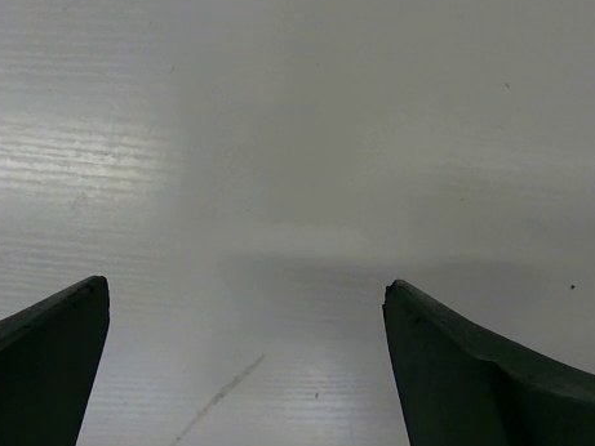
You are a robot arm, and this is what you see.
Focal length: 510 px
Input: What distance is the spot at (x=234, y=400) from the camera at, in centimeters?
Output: About 25.6 cm
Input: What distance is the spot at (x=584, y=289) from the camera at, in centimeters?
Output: About 26.6 cm
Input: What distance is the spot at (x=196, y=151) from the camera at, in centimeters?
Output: About 24.5 cm
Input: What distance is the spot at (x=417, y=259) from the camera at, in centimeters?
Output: About 25.8 cm
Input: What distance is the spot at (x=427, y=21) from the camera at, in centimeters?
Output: About 24.9 cm
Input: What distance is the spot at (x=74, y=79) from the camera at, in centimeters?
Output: About 23.7 cm
